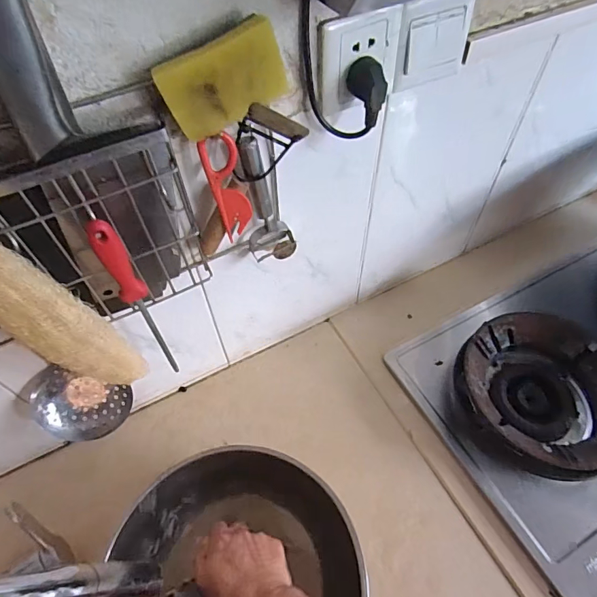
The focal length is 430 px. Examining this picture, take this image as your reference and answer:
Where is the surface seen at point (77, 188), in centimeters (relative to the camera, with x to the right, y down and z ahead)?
(-16.8, -8.3, 32.4)

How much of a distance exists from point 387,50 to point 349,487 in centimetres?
53.2

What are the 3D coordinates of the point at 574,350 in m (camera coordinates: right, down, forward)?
(0.426, 0.080, 0.657)

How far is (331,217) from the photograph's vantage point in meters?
0.555

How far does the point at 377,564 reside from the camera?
541 mm

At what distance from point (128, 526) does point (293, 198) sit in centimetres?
42.3

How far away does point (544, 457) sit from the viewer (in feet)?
1.783

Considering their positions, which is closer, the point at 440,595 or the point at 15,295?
the point at 15,295

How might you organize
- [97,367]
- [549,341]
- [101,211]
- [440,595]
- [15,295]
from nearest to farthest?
1. [15,295]
2. [101,211]
3. [97,367]
4. [440,595]
5. [549,341]

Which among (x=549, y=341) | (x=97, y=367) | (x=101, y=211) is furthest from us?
(x=549, y=341)

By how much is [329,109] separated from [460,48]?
15.4cm

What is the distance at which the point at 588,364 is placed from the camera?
64.0 centimetres

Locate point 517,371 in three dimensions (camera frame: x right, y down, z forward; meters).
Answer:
(0.342, 0.114, 0.666)

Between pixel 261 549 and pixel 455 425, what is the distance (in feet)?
1.098

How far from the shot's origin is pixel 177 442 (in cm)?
63.7

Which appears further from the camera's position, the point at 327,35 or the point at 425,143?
the point at 425,143

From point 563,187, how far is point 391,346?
477 mm

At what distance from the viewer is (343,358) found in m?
0.704

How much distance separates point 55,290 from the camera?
323 millimetres

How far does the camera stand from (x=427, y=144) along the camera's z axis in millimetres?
551

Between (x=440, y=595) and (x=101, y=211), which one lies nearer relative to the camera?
(x=101, y=211)

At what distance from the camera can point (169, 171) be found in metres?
0.352

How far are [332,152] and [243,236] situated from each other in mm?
139
